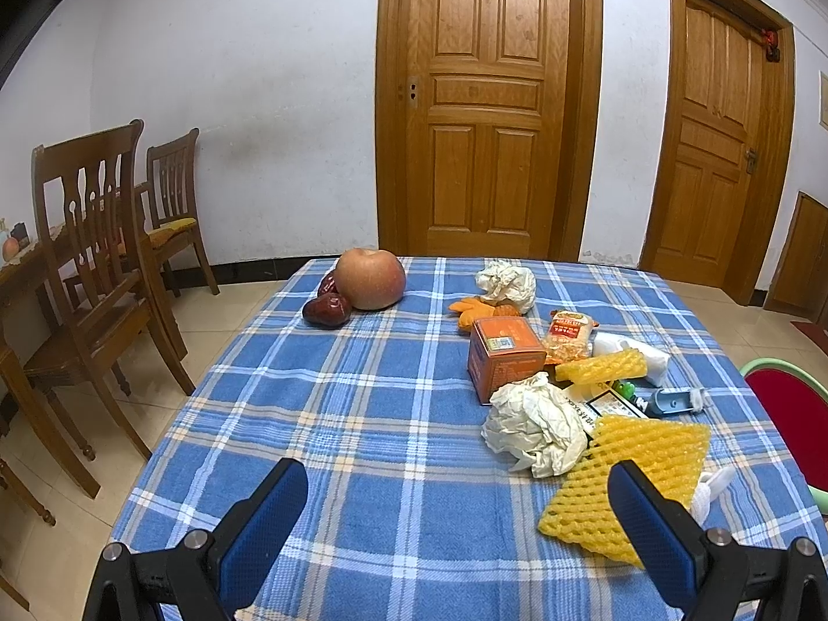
Q1. If the wrist camera were aimed at the apple at (369, 277), which way should it pan to aim at the snack packet at (566, 340), left or right?
A1. right

Q2. Which side of the apple at (369, 277), left or right from the camera's view, can a gripper come in from sideways with no risk of bumping the snack packet at (566, 340)?
A2. left

